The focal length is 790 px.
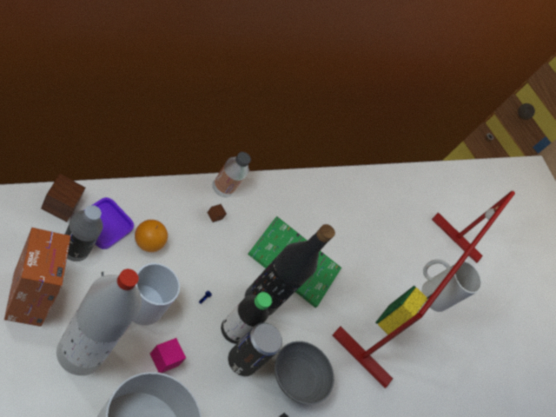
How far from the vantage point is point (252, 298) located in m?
1.524

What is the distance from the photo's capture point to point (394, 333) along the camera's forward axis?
5.267ft

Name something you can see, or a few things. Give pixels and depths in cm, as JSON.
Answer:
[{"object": "sponge", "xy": [401, 309], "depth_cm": 161.2}, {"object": "bowl", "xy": [304, 373], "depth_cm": 162.9}]

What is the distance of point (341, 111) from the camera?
2.234 meters

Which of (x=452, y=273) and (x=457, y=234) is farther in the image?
(x=457, y=234)

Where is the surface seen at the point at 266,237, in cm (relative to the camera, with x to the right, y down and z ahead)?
(-2.6, 6.5, 176.0)

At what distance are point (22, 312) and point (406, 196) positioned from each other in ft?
3.398

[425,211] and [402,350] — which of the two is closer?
[402,350]

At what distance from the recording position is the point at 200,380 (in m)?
1.523

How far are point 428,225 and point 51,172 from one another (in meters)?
0.968

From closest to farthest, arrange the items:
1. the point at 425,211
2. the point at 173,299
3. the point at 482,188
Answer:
1. the point at 173,299
2. the point at 425,211
3. the point at 482,188

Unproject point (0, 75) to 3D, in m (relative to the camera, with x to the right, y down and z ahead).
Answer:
(-0.569, -0.274, 1.627)

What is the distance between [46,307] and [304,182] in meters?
0.746

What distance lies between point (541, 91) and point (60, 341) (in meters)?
2.205

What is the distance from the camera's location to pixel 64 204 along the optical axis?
153.2 centimetres

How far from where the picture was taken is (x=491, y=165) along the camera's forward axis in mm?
2263

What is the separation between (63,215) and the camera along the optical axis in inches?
61.35

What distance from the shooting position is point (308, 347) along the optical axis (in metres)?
1.637
